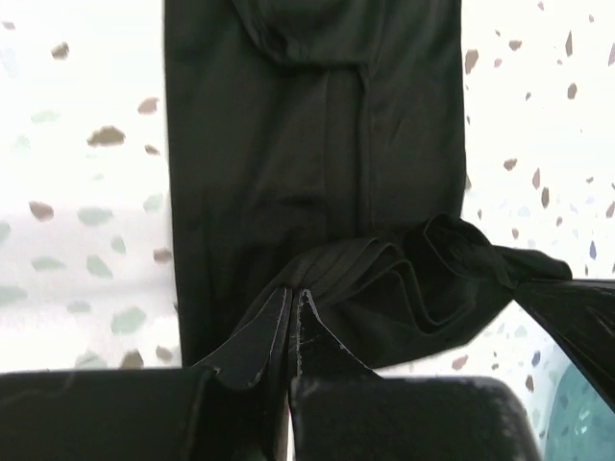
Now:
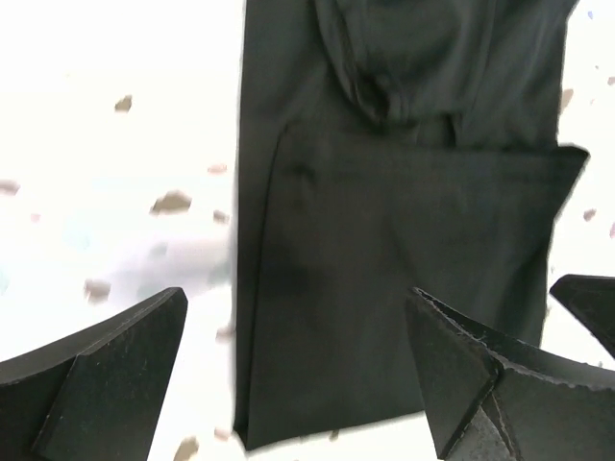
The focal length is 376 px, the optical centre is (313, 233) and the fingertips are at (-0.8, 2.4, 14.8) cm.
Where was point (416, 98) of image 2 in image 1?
[316, 45]
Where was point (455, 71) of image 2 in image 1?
[356, 29]
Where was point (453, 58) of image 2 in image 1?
[351, 15]
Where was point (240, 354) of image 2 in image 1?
[178, 274]
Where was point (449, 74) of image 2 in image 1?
[349, 30]
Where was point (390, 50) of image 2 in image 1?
[293, 8]
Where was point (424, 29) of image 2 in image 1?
out of view
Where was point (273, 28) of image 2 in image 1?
out of view
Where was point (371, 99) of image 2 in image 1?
[276, 46]
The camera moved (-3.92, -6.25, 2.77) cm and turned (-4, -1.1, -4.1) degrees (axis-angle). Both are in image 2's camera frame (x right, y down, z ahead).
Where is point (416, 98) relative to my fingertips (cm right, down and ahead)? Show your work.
Same point in image 1: (316, 45)
Lens distortion: small
Without the rotation = (316, 45) rotated by (4, 1.1, 4.1) degrees = (338, 12)
Disparity in y = 12 - 98 = -86 px
Pixels from centre = 12 - 233 = -221 px
Depth = (focal length * move down - pixels from centre * move ahead) / disparity = (376 * (-6.25) - (-221) * 2.77) / (-86) = (-2350 - (-612.17)) / (-86) = -1737.83 / (-86) = 20.2 cm
Right of the camera = (x - centre x) * depth / focal length = (416 - 313) * 20.2 / 376 = 5.5 cm
Down from the camera = (y - centre y) * depth / focal length = (98 - 233) * 20.2 / 376 = -7.3 cm
From the fingertips = (right, down, depth) - fingertips = (5.5, -7.3, 20.2) - (-0.8, 2.4, 14.8) = (6.3, -9.7, 5.4) cm
Would the fingertips close on that exact spot? no
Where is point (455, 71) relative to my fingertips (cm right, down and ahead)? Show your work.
Same point in image 1: (356, 29)
Lens distortion: small
Without the rotation = (356, 29) rotated by (4, 1.1, 4.1) degrees = (381, -3)
Disparity in x = 381 - 455 = -74 px
Pixels from centre = 381 - 313 = 68 px
Depth = (focal length * move right - pixels from centre * move ahead) / disparity = (376 * (-3.92) - 68 * 2.77) / (-74) = (-1473.92 - 188.36) / (-74) = -1662.28 / (-74) = 22.5 cm
Right of the camera ~ 8.6 cm
Down from the camera ~ -9.8 cm
From the fingertips = (right, down, depth) - fingertips = (8.6, -9.8, 22.5) - (-0.8, 2.4, 14.8) = (9.4, -12.2, 7.7) cm
Would the fingertips close on that exact spot? no
